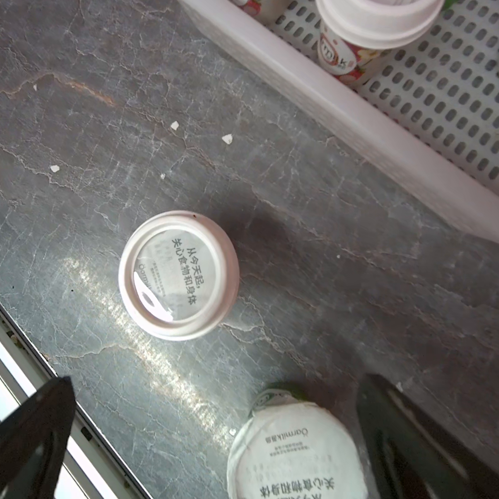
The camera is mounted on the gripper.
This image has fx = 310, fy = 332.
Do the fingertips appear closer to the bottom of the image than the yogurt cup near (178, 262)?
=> yes
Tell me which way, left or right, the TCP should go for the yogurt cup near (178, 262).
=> left
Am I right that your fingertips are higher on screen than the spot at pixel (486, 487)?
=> yes
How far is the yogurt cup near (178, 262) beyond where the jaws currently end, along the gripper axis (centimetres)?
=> ~9.3 centimetres
